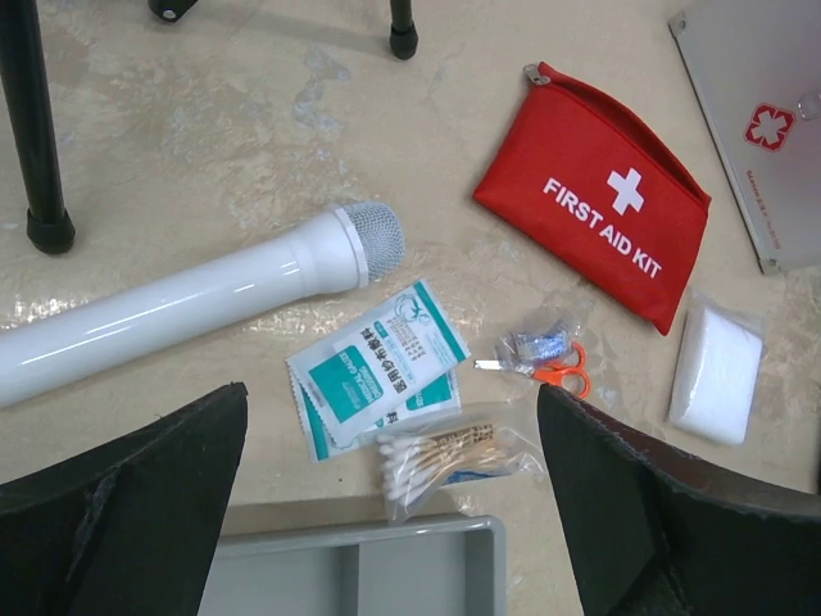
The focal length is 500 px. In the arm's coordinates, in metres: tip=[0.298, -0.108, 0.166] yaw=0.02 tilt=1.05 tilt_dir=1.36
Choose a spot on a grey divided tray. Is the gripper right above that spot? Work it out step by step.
Grey divided tray: at (429, 565)
Going straight down, the gripper lands at: (305, 394)
Offset right in the image ≈ 0.080 m
Offset up in the image ≈ -0.104 m
Image right, in the arm's axes = (cos(yaw), sin(yaw)) = (cos(0.02), sin(0.02)) = (1.000, 0.020)
Image up, in the arm's axes = (-sin(yaw), cos(yaw)) = (-0.020, 1.000)
Move = offset right * image right + offset up * image up = 0.080 * (1.000, 0.020) + (-0.104) * (-0.020, 1.000) = (0.082, -0.102) m
Goal = tip + move = (0.298, -0.108) + (0.082, -0.102) = (0.380, -0.210) m
Distance to move = sqrt(0.082^2 + (-0.102)^2) = 0.131 m
Lined up (within 0.02 m)? 0.131 >= 0.02, so no
